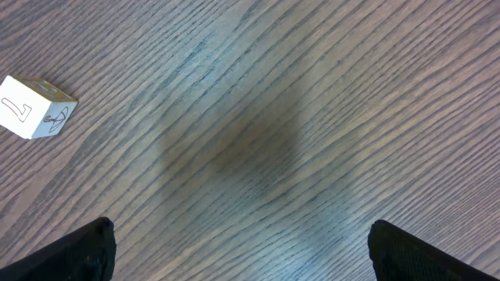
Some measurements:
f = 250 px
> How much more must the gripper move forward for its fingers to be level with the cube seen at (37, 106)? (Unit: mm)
80
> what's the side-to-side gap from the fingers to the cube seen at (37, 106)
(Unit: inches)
left by 5.3
